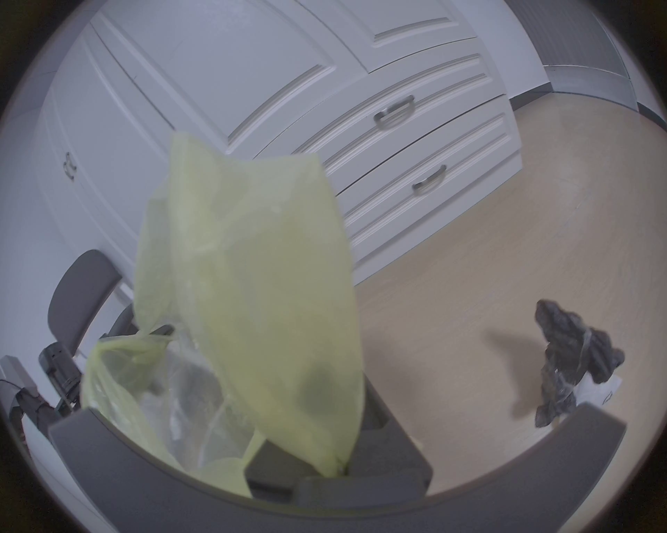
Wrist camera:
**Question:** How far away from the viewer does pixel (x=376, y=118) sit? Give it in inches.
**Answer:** 12.1

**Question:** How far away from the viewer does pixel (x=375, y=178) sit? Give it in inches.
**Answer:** 15.1

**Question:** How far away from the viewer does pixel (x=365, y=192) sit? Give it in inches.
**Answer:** 15.7

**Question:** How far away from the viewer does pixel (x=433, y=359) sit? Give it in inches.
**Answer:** 11.2

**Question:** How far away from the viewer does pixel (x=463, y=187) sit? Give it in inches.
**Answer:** 16.0

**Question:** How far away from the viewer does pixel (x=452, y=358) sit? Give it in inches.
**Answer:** 10.3

